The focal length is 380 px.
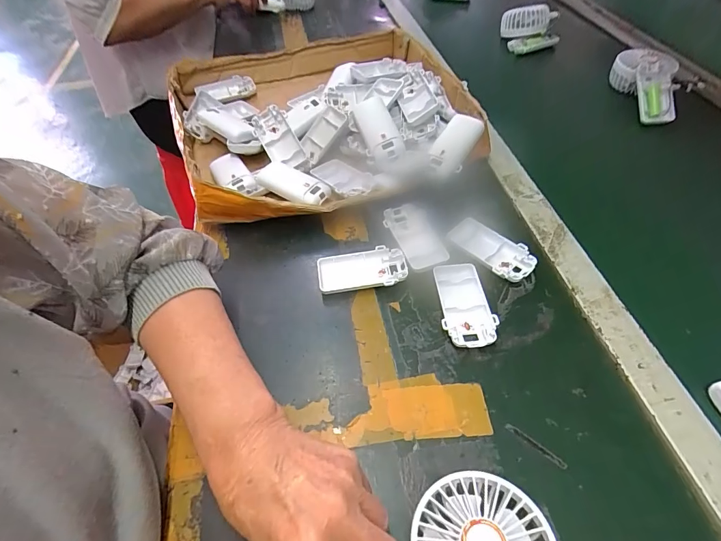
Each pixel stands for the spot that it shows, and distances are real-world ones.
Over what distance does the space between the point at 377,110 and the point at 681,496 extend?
0.48 meters

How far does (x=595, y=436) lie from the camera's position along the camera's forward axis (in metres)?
0.31

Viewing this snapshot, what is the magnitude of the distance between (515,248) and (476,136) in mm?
148

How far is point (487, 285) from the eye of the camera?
1.319ft

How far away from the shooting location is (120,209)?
0.28m

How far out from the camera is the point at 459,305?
38.4 cm

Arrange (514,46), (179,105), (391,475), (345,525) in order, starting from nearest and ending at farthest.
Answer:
(345,525), (391,475), (179,105), (514,46)

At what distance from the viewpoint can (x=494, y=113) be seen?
82.9 cm

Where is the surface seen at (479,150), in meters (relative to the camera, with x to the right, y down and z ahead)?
(0.146, -0.146, 0.467)

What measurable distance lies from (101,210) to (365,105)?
1.138ft

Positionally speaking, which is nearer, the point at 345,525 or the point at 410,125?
the point at 345,525

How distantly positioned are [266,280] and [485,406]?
259mm

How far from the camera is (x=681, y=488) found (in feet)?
0.94

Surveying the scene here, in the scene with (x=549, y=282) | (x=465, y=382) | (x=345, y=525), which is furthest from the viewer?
(x=549, y=282)

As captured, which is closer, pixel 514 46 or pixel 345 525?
pixel 345 525

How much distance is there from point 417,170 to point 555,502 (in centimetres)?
35.2

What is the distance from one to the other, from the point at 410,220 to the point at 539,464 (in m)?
0.28

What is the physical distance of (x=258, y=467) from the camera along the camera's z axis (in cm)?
22.1

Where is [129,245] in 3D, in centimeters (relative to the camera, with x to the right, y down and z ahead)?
(-16.7, -1.8, 27.6)

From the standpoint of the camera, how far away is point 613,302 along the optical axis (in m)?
0.38

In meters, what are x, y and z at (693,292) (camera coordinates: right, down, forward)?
(0.635, 0.041, 0.730)

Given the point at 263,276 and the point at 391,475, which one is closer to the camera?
the point at 391,475

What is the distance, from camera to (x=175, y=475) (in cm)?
30.5
